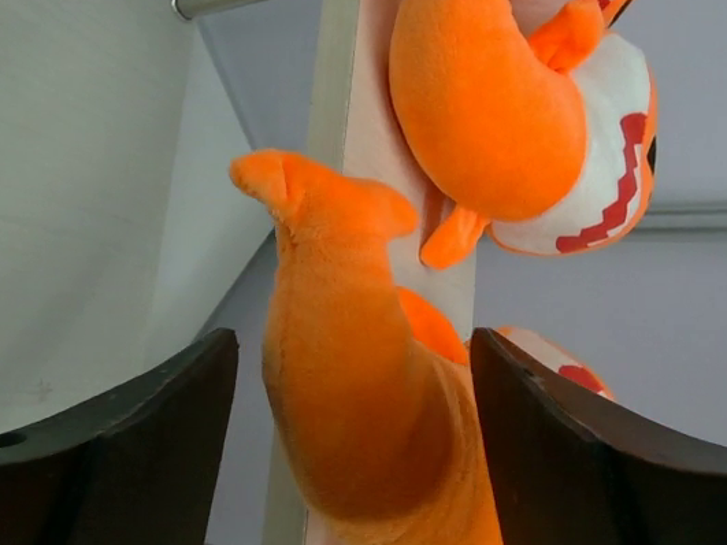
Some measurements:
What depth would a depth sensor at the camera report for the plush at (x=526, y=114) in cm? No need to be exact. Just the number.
20
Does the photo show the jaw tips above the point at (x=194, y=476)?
yes
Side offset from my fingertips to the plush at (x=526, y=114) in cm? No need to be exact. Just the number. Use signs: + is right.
6
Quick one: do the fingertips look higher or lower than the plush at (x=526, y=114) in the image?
lower
